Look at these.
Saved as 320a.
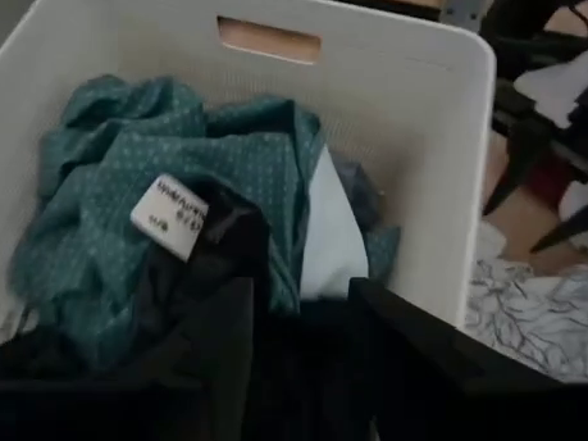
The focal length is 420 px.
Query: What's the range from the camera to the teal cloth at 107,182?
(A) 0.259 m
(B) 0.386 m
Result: A
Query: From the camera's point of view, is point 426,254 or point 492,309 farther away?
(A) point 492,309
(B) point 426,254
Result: A
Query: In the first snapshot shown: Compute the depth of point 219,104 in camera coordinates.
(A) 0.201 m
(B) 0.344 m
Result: B
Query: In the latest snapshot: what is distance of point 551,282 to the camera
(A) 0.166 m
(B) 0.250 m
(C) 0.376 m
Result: C
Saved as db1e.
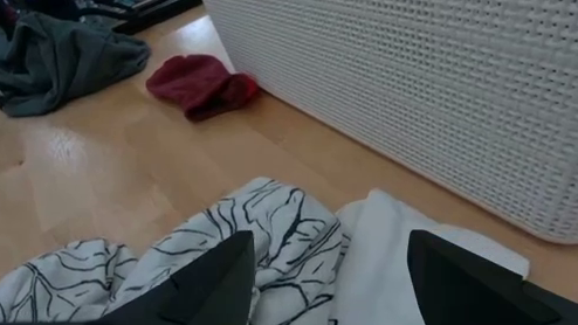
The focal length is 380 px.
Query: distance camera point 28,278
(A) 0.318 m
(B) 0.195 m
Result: B
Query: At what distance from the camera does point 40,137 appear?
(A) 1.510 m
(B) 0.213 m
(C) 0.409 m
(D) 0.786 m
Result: C
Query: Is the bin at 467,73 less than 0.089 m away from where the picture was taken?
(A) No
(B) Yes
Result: A
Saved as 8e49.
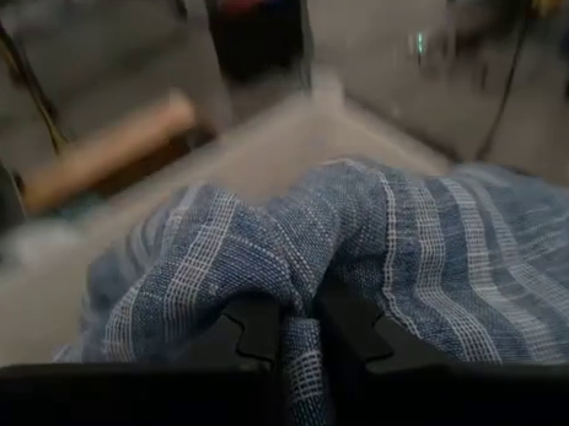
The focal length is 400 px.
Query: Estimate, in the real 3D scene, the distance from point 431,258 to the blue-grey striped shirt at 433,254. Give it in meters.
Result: 0.001 m
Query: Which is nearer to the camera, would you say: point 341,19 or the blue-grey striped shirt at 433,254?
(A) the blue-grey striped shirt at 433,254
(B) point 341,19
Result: A
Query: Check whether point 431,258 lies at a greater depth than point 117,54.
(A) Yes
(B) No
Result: B
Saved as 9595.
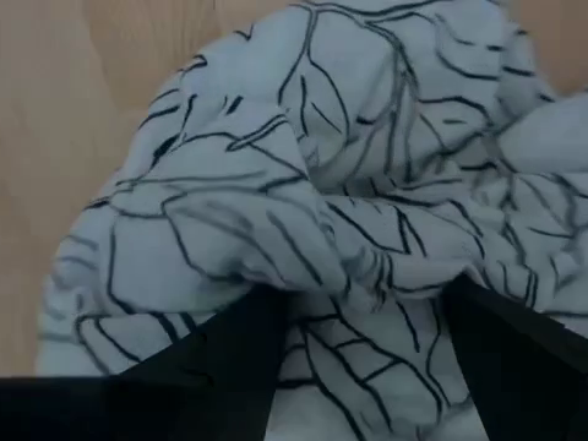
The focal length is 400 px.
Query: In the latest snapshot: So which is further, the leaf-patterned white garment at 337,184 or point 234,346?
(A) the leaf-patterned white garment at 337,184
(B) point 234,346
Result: A
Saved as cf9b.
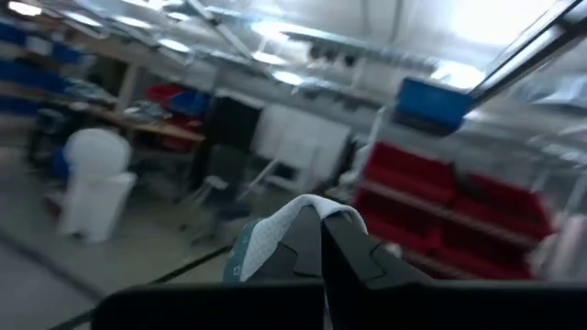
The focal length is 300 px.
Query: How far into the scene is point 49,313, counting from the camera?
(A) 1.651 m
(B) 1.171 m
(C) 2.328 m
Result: A
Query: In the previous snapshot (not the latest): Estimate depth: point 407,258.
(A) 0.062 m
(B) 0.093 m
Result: B
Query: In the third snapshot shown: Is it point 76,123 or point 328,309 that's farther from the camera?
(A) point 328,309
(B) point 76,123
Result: B
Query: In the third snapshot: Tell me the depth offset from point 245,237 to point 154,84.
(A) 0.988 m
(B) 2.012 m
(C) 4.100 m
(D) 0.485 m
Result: B
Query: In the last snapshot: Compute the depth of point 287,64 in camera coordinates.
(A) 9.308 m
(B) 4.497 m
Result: B
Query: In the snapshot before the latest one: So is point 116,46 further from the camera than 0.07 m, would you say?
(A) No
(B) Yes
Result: B
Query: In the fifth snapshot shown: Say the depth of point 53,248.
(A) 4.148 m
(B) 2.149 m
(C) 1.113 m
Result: B
